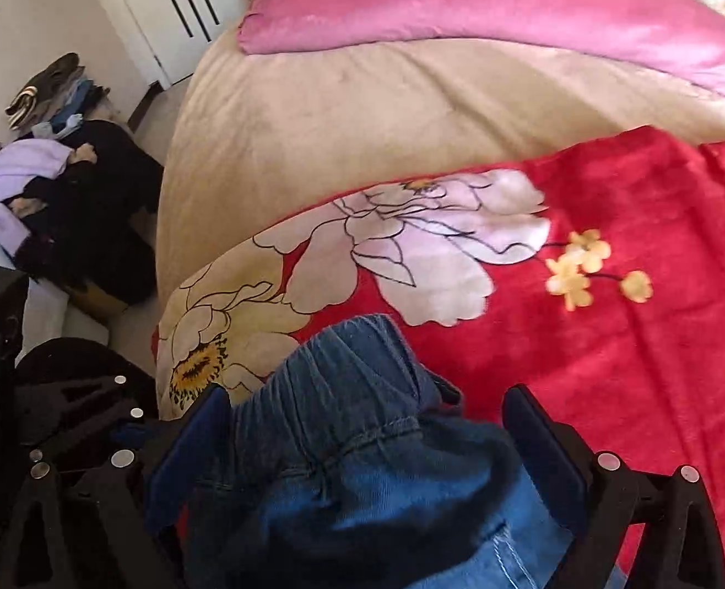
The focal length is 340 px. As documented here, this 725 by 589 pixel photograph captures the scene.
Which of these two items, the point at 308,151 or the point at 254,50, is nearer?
the point at 308,151

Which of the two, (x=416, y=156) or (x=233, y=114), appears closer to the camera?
(x=416, y=156)

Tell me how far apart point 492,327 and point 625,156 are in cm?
14.0

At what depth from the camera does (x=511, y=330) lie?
130mm

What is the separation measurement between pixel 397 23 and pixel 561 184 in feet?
0.986

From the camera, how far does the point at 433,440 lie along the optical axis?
0.076 metres

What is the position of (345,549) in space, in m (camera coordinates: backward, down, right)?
(-0.070, 0.066, -0.004)

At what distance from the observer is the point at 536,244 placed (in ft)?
0.457

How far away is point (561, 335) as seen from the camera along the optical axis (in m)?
0.125

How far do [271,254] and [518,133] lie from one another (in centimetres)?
18.8

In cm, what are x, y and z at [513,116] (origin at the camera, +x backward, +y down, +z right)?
(-21.4, -13.6, 11.5)

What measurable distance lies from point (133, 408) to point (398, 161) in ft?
0.697

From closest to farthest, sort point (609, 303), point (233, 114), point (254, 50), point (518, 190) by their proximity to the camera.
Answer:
point (609, 303) → point (518, 190) → point (233, 114) → point (254, 50)

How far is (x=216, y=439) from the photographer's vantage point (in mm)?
92

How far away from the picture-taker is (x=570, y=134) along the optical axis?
192 millimetres

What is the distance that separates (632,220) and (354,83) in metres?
0.262

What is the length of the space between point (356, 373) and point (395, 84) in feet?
0.916

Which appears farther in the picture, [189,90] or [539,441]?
[189,90]

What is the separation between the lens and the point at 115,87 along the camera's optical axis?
1.489m

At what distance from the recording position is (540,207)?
15.3cm

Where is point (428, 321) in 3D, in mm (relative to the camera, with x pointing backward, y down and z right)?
(-136, 11, 27)

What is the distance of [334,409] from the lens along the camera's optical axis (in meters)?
0.083

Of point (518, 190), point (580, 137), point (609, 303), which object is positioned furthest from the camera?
point (580, 137)
